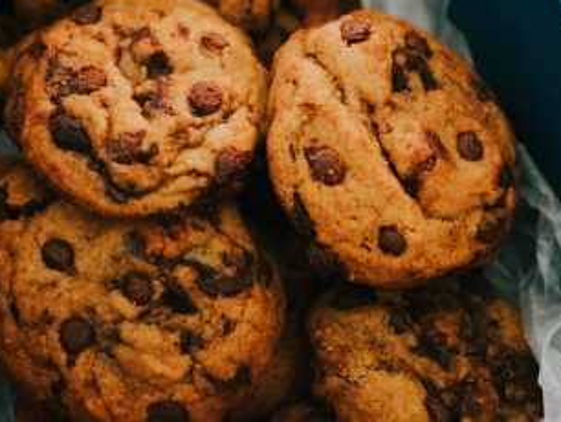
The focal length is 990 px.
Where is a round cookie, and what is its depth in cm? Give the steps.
Pixel: (389, 151)
Endpoints: (312, 30), (459, 265)
Size in pixels = √((459 - 312)² + (265 - 30)²) = 277 px
Physical size ≈ 7.2 cm
Depth = focal length × physical size / size in pixels = 990 × 7.2 / 277 = 25.7 cm
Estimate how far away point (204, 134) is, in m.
0.255
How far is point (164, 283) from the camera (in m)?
0.262
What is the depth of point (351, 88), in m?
0.261
